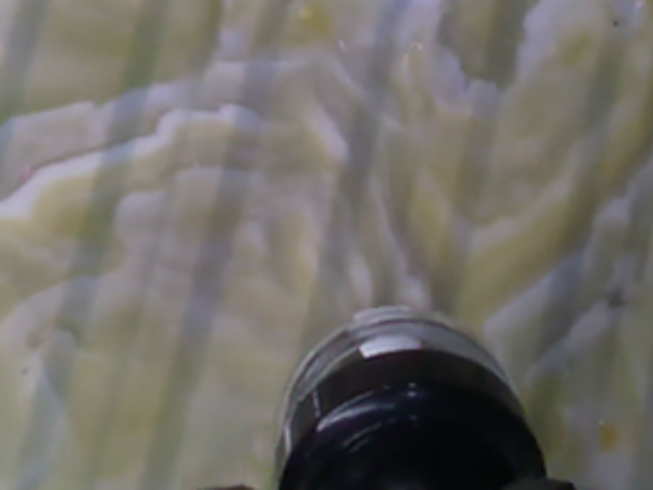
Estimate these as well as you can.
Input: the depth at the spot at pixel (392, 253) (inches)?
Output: 14.9 inches
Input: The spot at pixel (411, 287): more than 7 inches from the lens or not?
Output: yes
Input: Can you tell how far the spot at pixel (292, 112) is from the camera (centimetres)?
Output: 38.0 centimetres
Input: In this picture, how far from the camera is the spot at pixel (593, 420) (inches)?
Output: 14.8 inches
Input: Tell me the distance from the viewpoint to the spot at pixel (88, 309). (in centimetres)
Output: 37.5 centimetres
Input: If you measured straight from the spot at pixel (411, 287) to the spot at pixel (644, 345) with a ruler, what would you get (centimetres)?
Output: 8.4 centimetres
